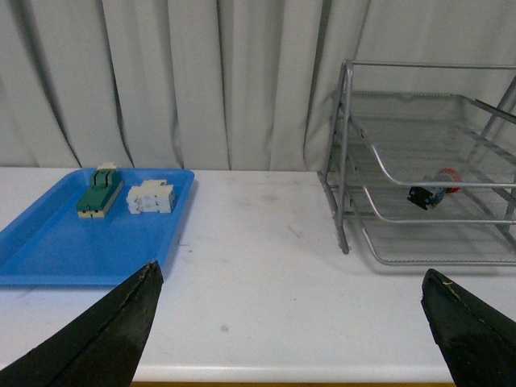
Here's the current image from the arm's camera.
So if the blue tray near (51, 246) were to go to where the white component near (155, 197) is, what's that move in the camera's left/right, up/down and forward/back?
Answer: Right by 153 millimetres; up by 80 millimetres; forward by 51 millimetres
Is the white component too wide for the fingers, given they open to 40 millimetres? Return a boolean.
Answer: True
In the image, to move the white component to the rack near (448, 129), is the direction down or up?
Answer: Up
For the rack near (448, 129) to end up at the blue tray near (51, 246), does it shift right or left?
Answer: Left
